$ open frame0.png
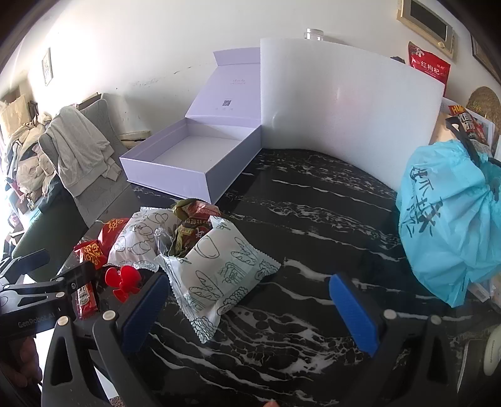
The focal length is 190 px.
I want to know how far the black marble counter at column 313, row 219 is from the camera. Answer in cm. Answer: 26.7
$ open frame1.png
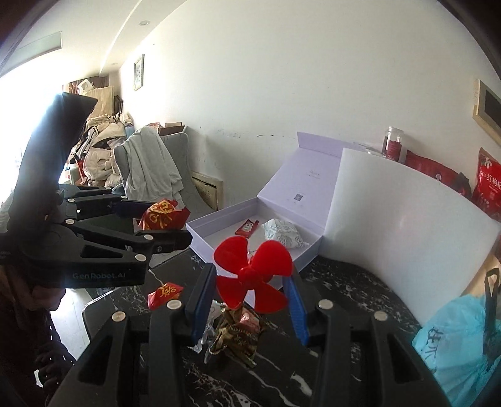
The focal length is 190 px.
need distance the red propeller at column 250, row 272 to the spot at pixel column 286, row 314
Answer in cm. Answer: 24.7
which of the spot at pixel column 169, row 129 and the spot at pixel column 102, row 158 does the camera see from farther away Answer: spot at pixel column 102, row 158
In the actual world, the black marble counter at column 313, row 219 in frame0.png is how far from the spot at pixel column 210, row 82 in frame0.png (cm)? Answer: 48.6
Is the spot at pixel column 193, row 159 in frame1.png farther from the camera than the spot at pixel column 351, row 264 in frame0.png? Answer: Yes.
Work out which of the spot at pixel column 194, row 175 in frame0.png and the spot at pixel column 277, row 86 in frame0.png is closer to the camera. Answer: spot at pixel column 194, row 175 in frame0.png
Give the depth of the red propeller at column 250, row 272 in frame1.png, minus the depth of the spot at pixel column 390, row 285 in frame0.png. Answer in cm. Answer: -7.6
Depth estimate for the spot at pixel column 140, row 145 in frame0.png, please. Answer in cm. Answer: 35.3
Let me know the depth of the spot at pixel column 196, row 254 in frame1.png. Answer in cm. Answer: 42.4
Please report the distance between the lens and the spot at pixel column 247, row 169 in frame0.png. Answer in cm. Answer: 35.6
